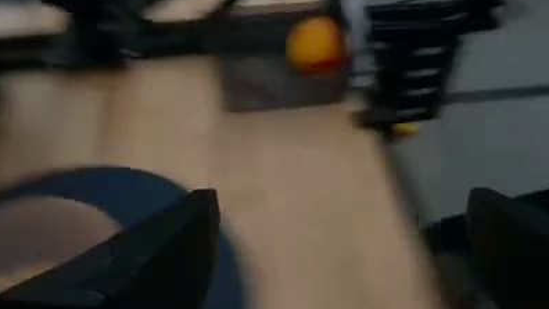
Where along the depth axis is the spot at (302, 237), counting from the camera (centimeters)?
47.0
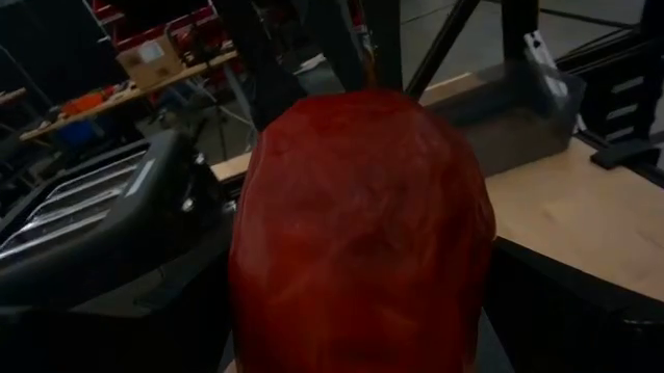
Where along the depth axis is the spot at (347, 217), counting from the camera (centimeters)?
7.3
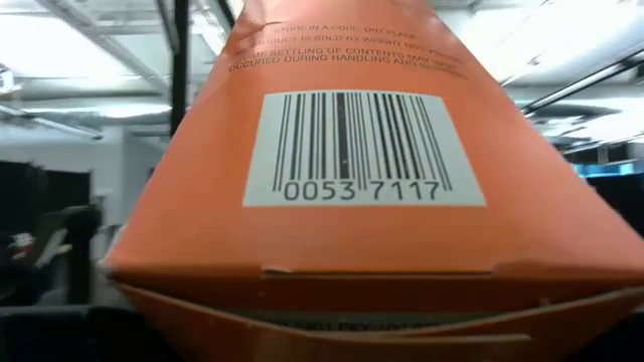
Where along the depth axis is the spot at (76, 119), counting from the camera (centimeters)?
442.6
